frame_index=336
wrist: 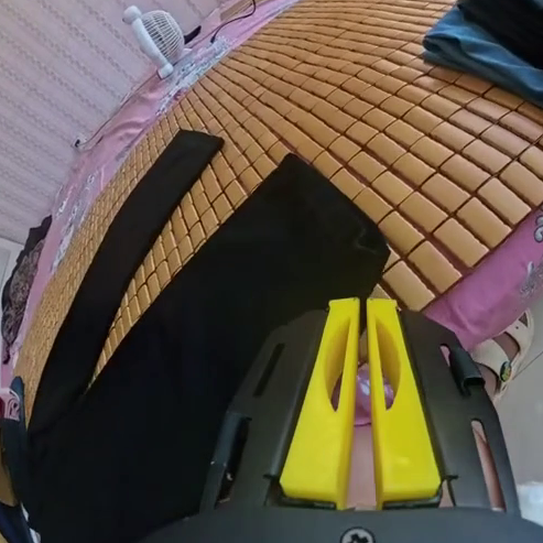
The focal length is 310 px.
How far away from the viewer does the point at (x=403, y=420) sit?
0.063 m
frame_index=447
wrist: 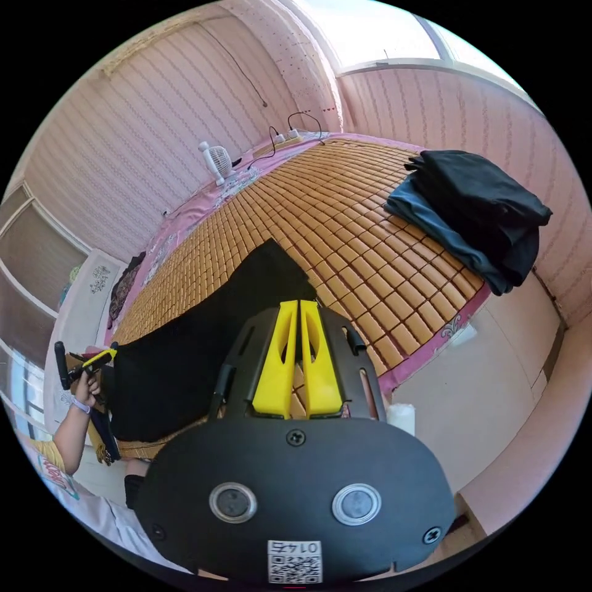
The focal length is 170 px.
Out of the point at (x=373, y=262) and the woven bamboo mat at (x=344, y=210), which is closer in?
the point at (x=373, y=262)
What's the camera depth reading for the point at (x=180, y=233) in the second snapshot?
0.843 m
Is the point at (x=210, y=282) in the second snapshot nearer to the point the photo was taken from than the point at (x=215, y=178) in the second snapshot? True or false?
true
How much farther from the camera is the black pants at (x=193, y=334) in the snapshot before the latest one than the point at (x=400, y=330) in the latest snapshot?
0.135 m
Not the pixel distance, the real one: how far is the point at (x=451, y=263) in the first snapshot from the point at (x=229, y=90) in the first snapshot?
0.589 m
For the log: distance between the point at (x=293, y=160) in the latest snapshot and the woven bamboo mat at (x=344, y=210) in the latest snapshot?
0.558 m
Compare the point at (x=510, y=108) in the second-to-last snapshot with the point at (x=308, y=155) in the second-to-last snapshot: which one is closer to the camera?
the point at (x=510, y=108) in the second-to-last snapshot
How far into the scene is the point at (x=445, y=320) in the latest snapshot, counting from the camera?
0.185 m
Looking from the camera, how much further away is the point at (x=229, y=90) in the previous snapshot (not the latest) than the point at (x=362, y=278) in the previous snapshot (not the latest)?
0.359 m
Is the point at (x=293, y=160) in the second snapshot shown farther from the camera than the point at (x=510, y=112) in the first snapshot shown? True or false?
true
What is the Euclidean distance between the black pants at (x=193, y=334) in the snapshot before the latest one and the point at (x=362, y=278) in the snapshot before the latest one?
0.201 m
